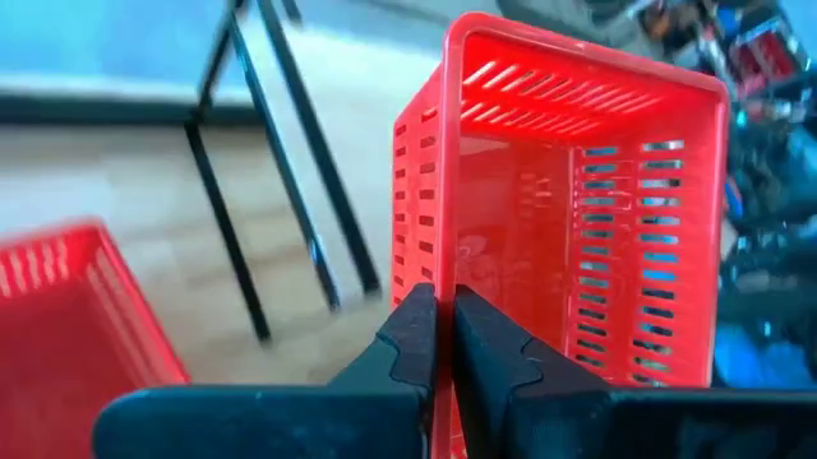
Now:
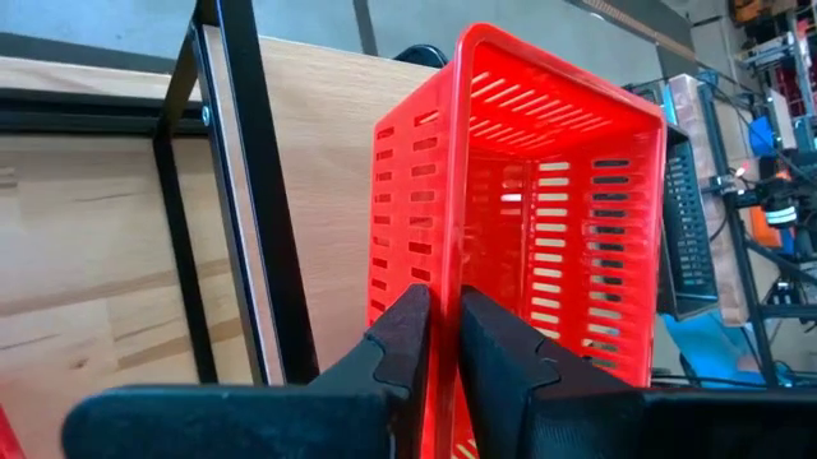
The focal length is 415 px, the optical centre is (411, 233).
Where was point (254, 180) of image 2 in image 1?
[285, 70]
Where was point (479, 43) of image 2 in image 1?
moved
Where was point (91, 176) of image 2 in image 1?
[147, 158]
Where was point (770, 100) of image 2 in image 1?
hidden
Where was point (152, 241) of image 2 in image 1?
[196, 202]
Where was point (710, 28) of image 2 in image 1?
[628, 40]
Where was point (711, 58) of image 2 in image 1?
hidden
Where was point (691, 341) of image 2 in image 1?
hidden
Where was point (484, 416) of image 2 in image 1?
on the gripper
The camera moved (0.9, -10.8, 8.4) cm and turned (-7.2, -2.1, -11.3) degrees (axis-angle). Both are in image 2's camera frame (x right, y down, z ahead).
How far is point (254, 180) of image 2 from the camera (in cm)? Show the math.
Match in image 1: (285, 70)
Lens distortion: small
Corrected for the turn = (285, 70) rotated by (7.2, 2.1, 11.3) degrees = (335, -13)
Shift in y = -13 - 180 = -193 px
Pixels from centre = -13 - 233 = -246 px
Depth = (focal length · move down - pixels from centre · move ahead) / shift = (415 · (-10.8) - (-246) · 8.4) / (-193) = (-4482 - (-2066.4)) / (-193) = -2415.6 / (-193) = 12.5 cm
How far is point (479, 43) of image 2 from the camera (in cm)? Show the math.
Match in image 1: it moved, so can't triangulate
Depth ≈ 10.6 cm
